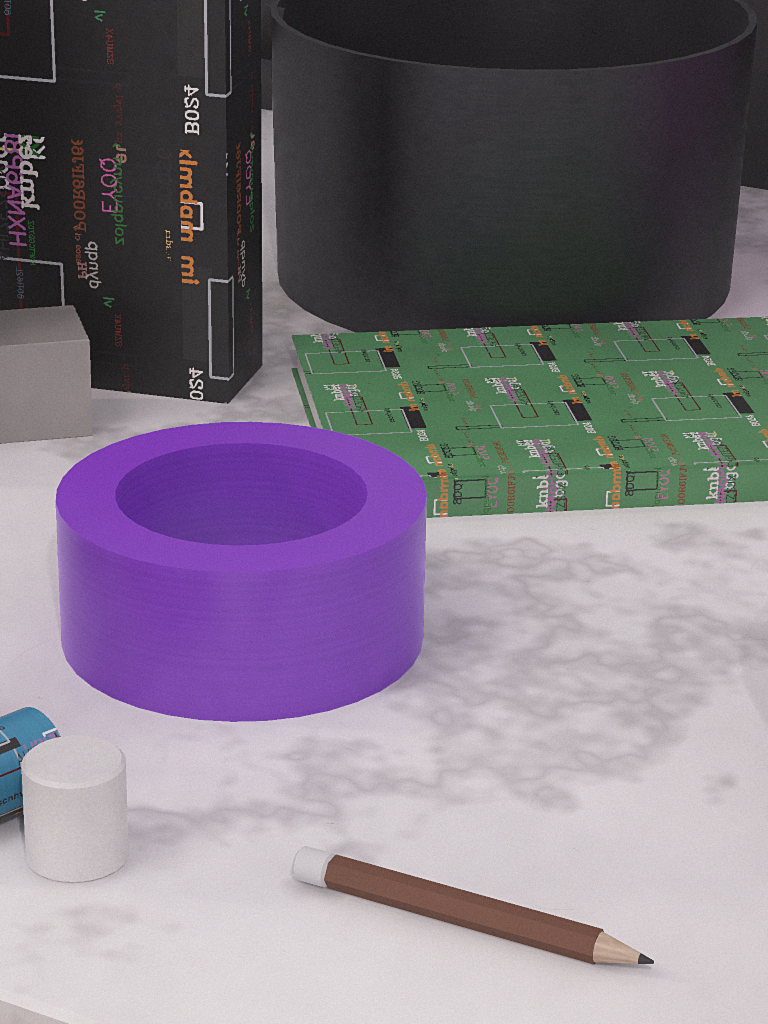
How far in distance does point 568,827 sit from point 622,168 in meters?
0.374

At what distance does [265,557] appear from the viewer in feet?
2.413

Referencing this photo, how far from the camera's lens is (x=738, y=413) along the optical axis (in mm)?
929

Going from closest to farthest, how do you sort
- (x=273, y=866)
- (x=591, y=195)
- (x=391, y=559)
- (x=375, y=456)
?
(x=273, y=866) < (x=391, y=559) < (x=375, y=456) < (x=591, y=195)

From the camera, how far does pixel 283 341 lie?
1.031 m

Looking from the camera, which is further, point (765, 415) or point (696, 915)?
point (765, 415)

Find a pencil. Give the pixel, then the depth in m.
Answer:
(462, 908), 0.647 m

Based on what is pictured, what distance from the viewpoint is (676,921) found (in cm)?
65.5

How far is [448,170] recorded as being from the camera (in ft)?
3.257

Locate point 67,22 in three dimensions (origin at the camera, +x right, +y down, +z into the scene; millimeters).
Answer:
(-113, -175, 925)

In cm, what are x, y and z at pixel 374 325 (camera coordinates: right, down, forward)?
(-0.4, -7.5, 103.5)

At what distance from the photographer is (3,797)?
26.78 inches

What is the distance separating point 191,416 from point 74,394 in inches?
1.93

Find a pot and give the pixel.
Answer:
(507,158)

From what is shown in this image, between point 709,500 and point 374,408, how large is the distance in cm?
12.6

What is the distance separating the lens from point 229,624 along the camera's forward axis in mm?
733

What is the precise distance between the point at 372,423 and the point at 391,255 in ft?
0.404

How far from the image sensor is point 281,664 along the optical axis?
2.430 feet

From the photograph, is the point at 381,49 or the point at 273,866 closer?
the point at 273,866
